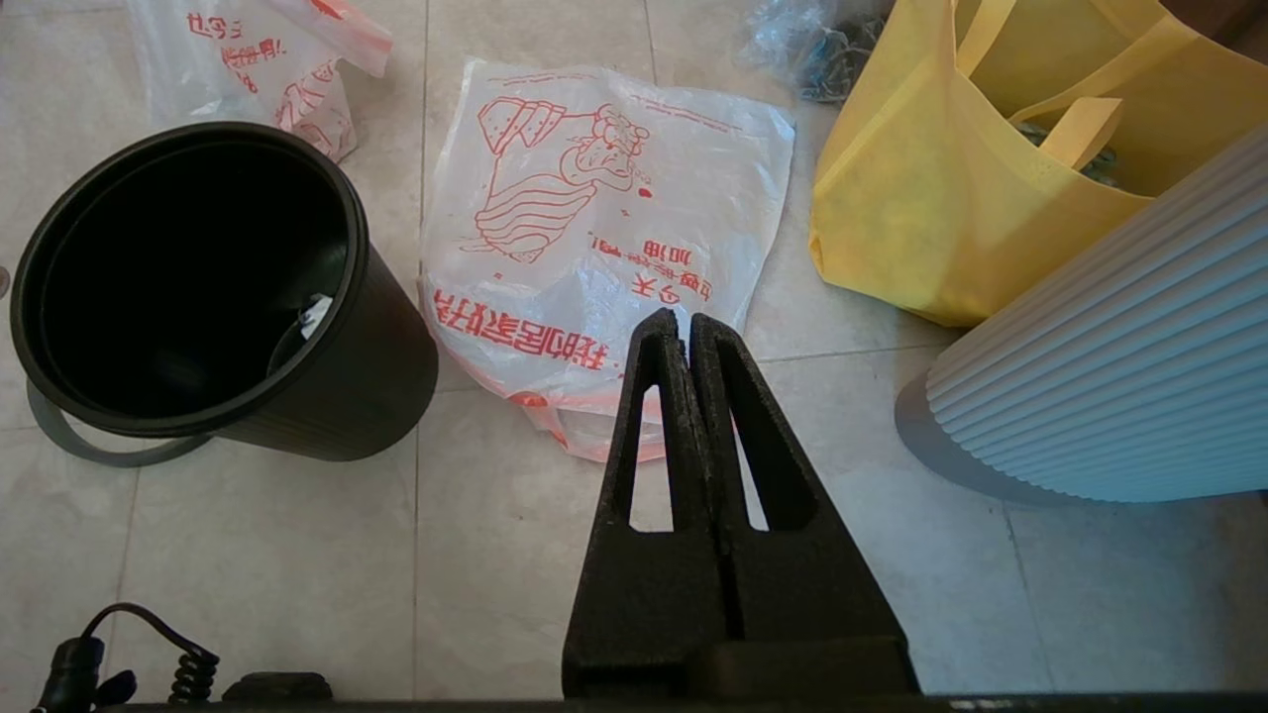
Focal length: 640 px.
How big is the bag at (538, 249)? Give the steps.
Physical span ~ 35.7 cm
Endpoints: (423, 224), (750, 297)
Apparent span = sqrt((750 - 423)**2 + (297 - 224)**2) = 335 px
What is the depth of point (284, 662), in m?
0.59
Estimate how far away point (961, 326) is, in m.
0.68
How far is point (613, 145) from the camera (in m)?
0.66
